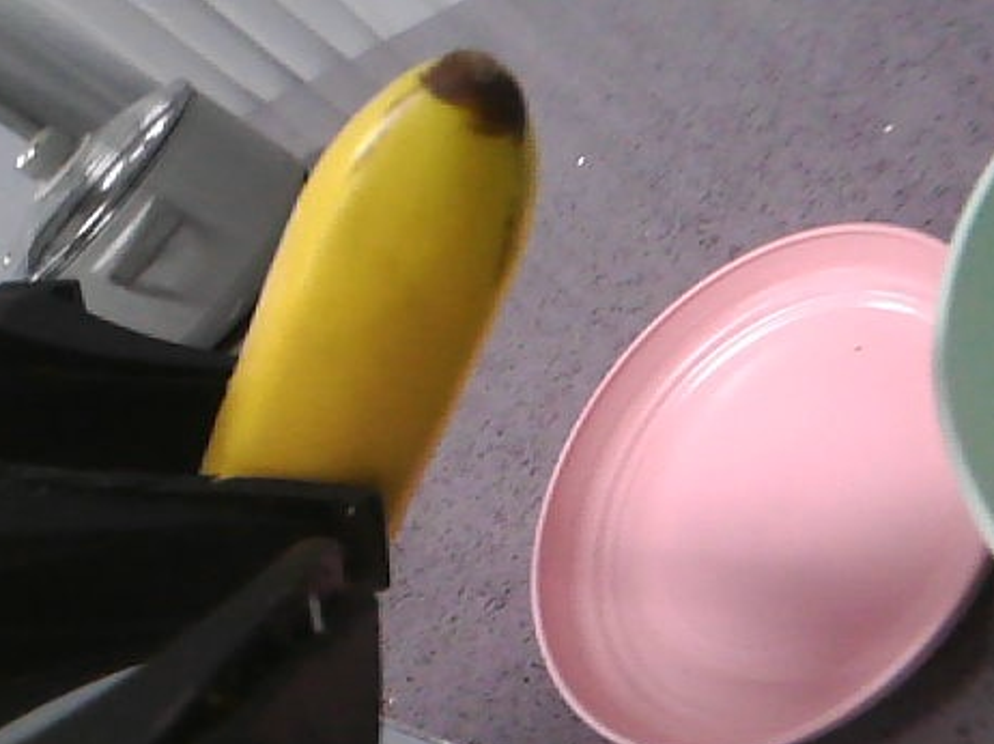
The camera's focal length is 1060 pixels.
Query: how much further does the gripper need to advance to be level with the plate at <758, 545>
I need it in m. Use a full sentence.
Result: The forward distance from the fingertips along the gripper's pointing direction to the plate at <758, 545> is 0.215 meters.
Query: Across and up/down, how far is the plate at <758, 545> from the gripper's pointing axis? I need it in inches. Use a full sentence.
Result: The in-plane displacement from the gripper axis to the plate at <758, 545> amounts to 1.2 inches right and 5.1 inches down.
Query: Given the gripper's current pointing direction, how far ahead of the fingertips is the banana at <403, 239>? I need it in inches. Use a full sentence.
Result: The along-axis distance from the fingertips to the banana at <403, 239> works out to 2.3 inches.
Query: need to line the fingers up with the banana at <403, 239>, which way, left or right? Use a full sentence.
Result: From the hand's current position, the banana at <403, 239> is to the left.
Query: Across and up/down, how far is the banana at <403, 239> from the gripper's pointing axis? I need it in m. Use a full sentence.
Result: In the tool frame, pointing the fingers straight at the banana at <403, 239> calls for a shift of 0.043 meters left and 0.025 meters up.
